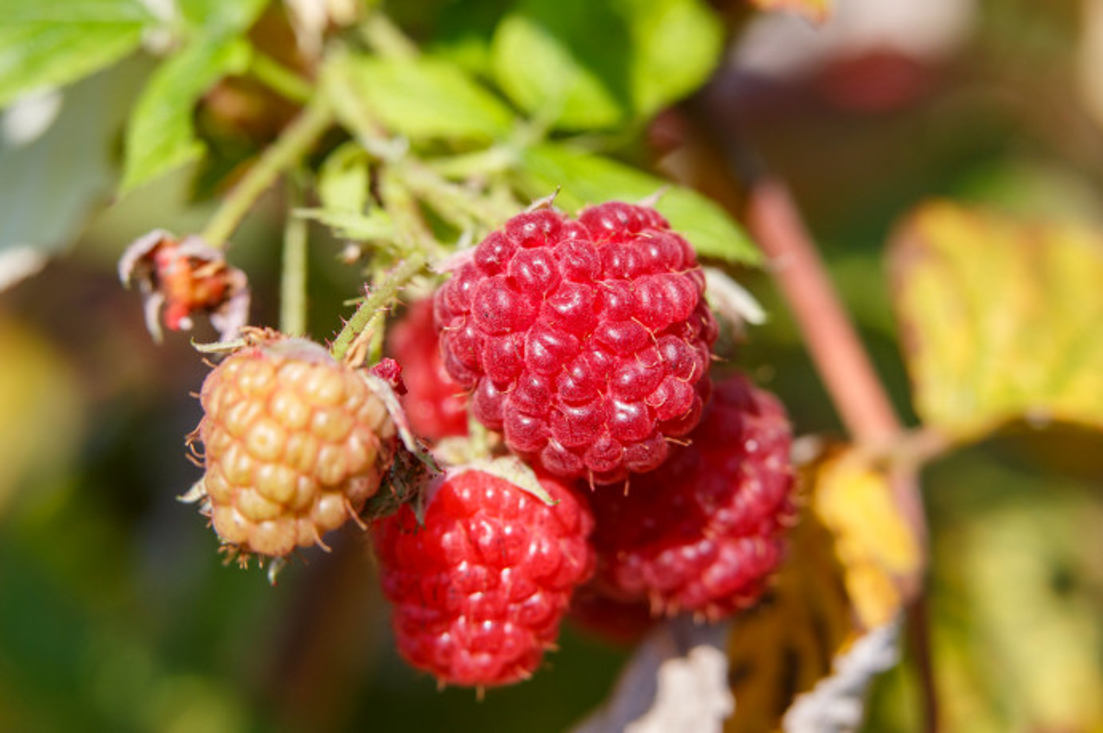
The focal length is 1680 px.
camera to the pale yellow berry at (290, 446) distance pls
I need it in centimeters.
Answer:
11.7 cm
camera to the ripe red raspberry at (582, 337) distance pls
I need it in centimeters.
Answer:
12.5 cm
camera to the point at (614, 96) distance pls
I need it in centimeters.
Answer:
15.6 cm
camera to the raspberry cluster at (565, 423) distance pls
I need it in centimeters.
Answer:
12.3 cm
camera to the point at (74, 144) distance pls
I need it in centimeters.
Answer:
17.0 cm
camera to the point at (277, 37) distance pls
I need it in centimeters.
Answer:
17.0 cm
